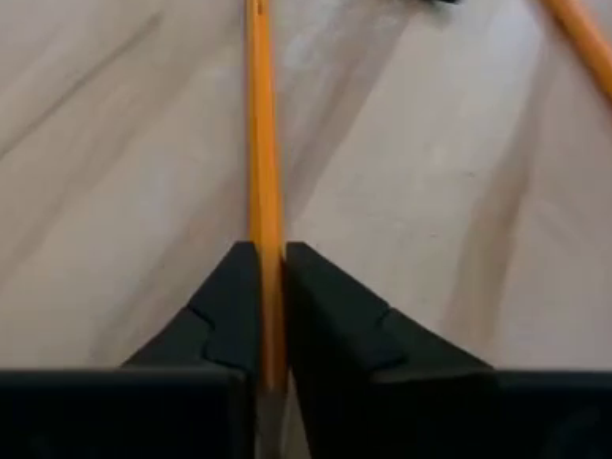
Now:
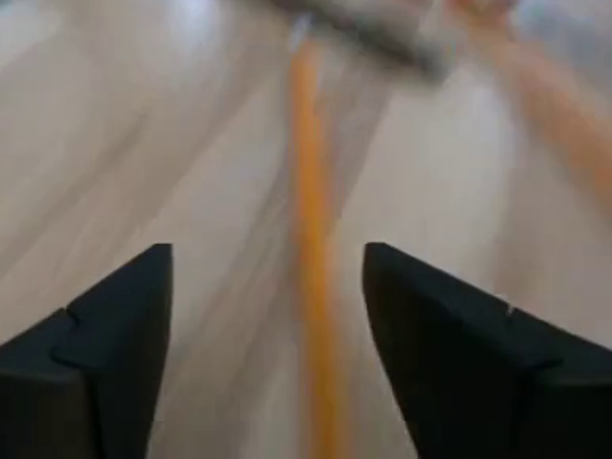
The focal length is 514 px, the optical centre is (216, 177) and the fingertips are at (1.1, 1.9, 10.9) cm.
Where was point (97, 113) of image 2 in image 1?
[108, 6]
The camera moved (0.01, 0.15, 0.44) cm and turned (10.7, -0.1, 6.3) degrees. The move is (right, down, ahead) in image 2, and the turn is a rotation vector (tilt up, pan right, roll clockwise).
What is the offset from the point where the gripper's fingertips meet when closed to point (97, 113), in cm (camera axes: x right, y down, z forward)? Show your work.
Same point in image 1: (108, 6)
Lens distortion: small
With the camera's turn undone = (108, 6) rotated by (-10.7, 0.1, -6.3) degrees = (101, 119)
Shift in y = 119 - 113 = 6 px, too small to triangulate
Depth by eye ≈ 17.5 cm
Right of the camera = (x - centre x) · depth / focal length = (97 - 216) · 17.5 / 514 = -4.1 cm
Down from the camera = (y - centre y) · depth / focal length = (113 - 177) · 17.5 / 514 = -2.2 cm
Offset = (right, down, depth) - fingertips = (-4.1, -2.2, 17.5) - (1.1, 1.9, 10.9) = (-5.2, -4.1, 6.6) cm
Between the fingers? no
